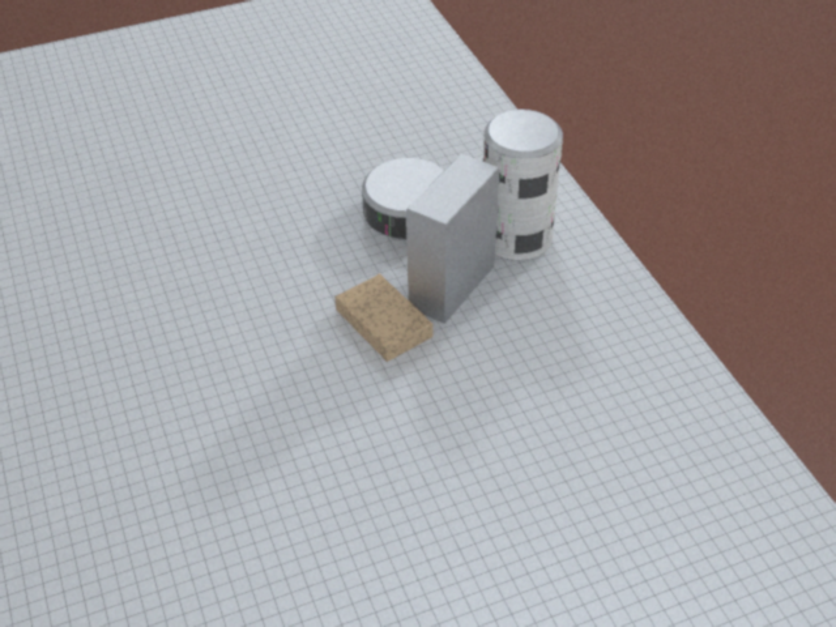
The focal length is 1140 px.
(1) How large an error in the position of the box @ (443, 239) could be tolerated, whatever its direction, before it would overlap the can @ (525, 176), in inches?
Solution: Roughly 0.4 in
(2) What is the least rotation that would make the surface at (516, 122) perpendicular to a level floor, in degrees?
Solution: Roughly 90 degrees
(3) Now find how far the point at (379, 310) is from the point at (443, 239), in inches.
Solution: Roughly 3.7 in
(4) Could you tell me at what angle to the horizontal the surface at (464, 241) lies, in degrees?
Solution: Roughly 90 degrees
